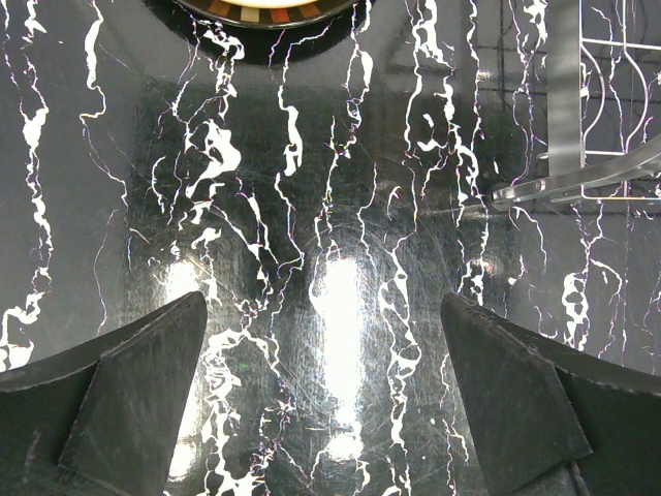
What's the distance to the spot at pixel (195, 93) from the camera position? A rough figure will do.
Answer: 29 centimetres
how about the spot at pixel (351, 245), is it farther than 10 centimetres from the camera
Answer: yes
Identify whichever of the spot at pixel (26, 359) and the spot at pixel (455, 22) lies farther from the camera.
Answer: the spot at pixel (455, 22)
